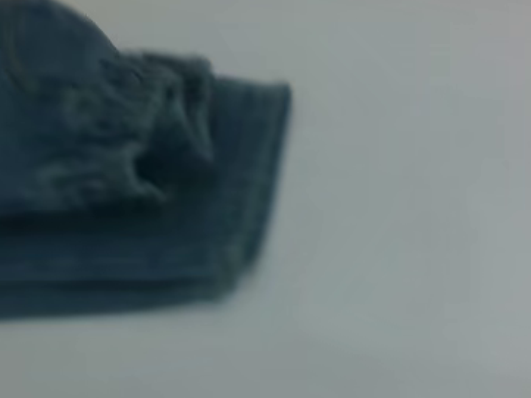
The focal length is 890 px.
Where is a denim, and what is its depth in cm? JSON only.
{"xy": [44, 171], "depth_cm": 55.6}
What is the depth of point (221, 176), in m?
0.612
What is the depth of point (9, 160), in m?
0.570
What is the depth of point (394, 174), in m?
0.635
